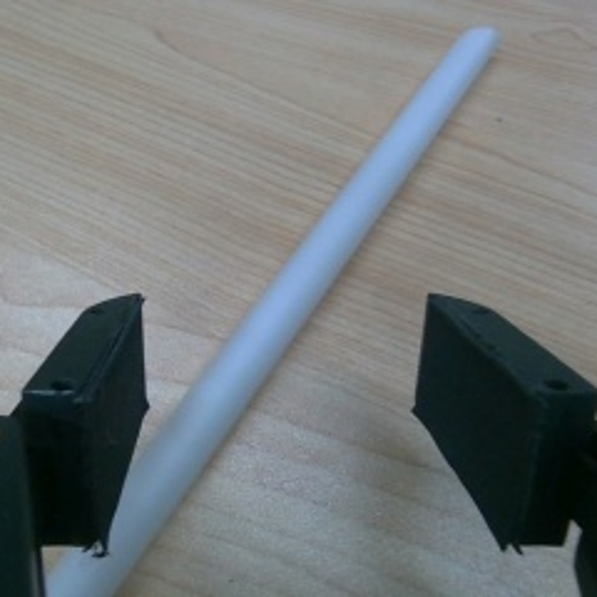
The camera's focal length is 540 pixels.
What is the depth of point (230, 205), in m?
0.152
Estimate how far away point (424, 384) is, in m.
0.095
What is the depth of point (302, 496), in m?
0.115
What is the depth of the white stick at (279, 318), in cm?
12.6
